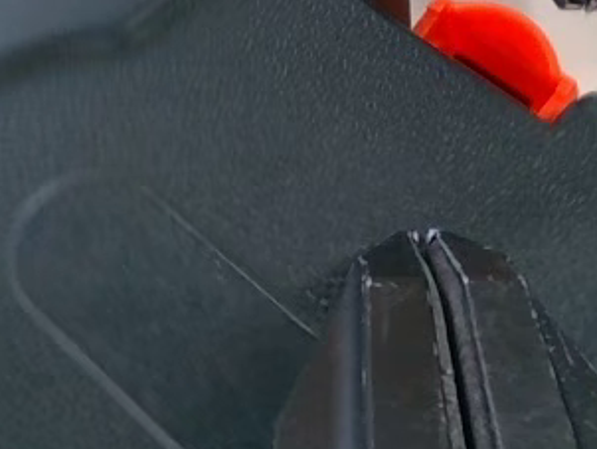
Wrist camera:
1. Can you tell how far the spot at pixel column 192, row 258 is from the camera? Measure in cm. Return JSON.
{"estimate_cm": 10.5}
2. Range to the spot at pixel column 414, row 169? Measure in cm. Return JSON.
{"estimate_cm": 10.6}
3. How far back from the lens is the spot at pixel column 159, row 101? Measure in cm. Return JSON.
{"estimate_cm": 11.5}
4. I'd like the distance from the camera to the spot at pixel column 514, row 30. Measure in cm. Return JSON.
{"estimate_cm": 11.7}
